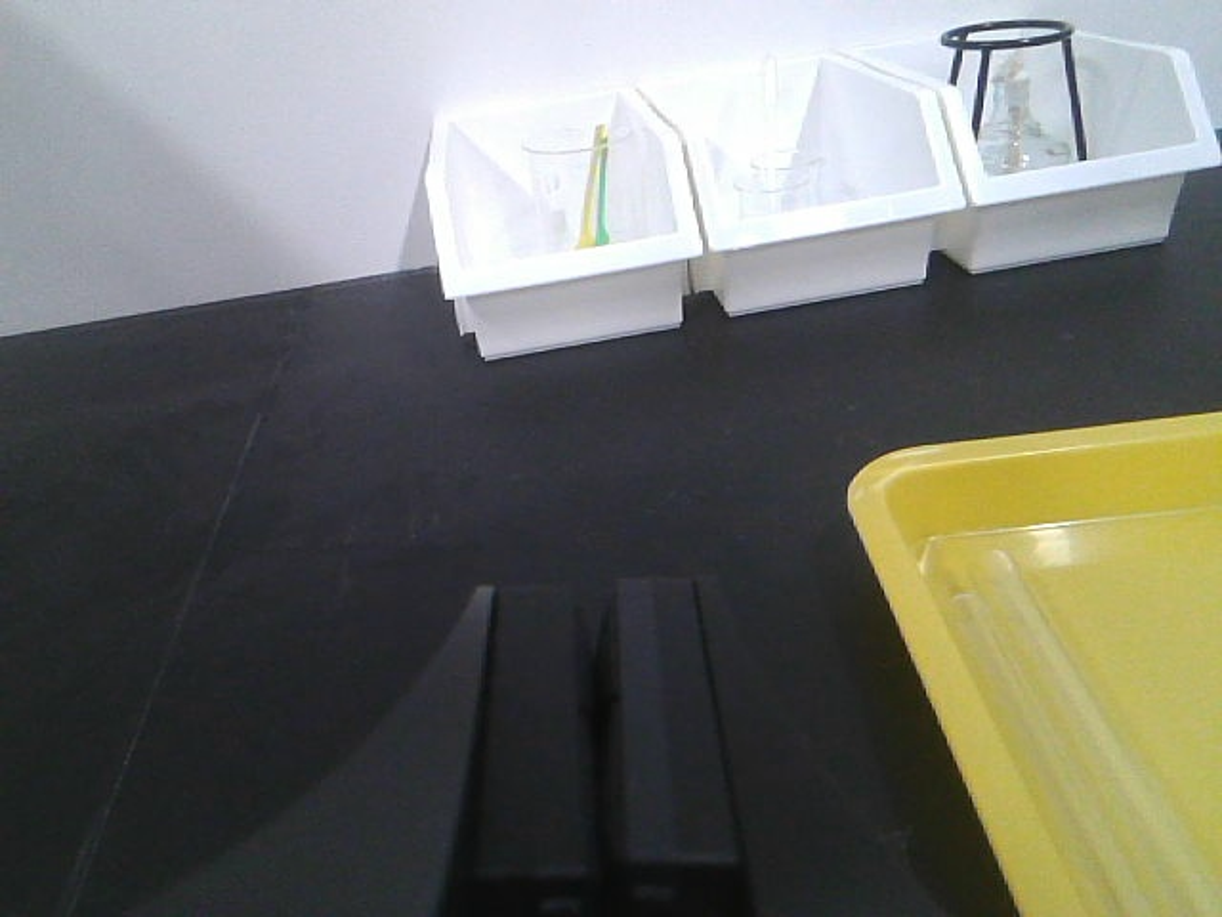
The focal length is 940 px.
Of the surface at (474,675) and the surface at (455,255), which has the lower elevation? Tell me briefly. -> It's the surface at (455,255).
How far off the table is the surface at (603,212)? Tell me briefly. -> Its height is 5.2 cm.
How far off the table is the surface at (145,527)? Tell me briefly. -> Its height is 0.0 cm.
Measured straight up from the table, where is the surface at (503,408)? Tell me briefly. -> It's 0.0 cm up.
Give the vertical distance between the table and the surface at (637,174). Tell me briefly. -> It's 8.4 cm up.
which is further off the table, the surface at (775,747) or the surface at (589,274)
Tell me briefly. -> It's the surface at (775,747).
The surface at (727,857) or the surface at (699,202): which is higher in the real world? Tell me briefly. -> It's the surface at (727,857).
